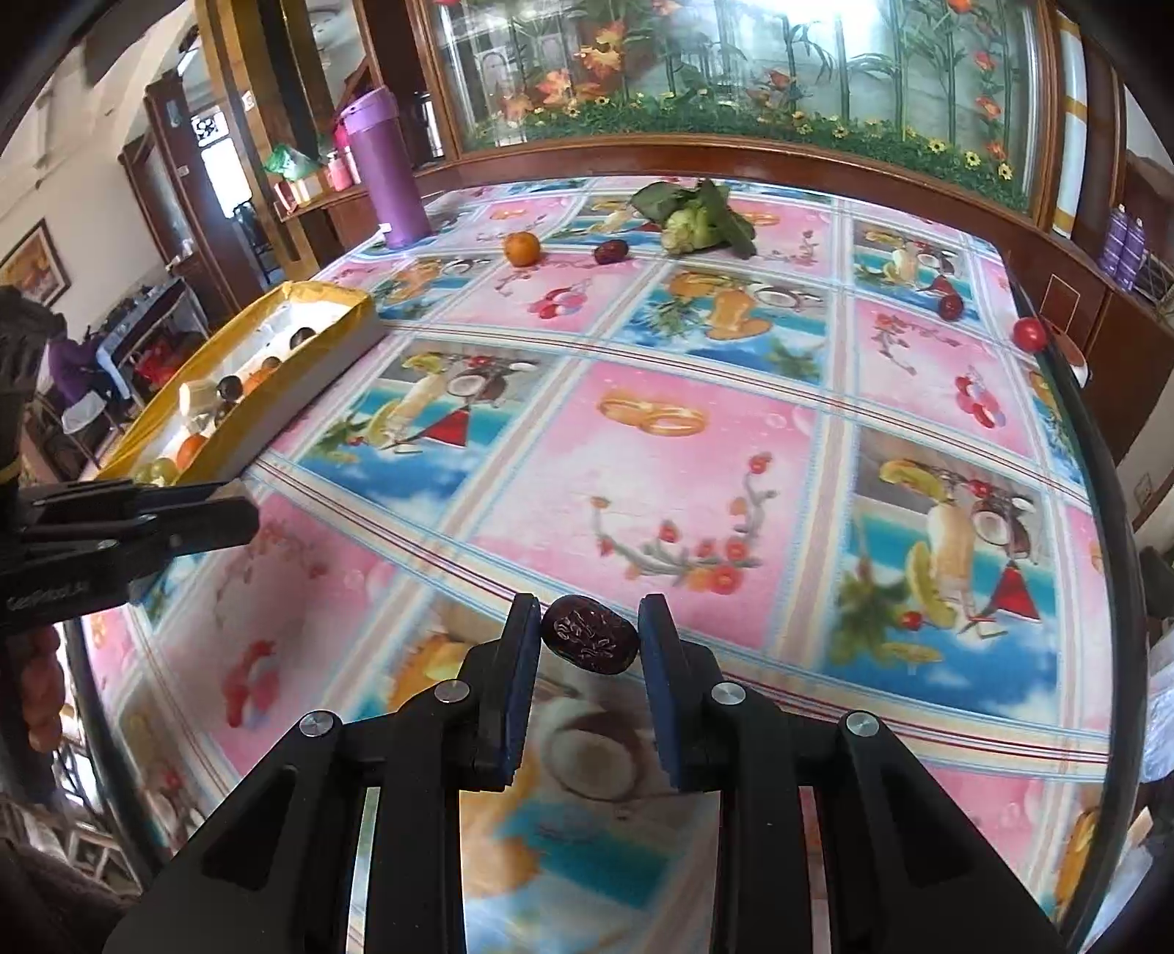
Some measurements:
Planning a pinch grasp on the dark wrinkled date located at column 593, row 637: how wide is it?
18 mm
longest dimension the dark wrinkled date located at column 593, row 637
a) 28 mm b) 16 mm
a
Of the shallow yellow-rimmed box tray and the purple flask located at column 393, row 203, which lies nearer to the camera?
a) the purple flask b) the shallow yellow-rimmed box tray
b
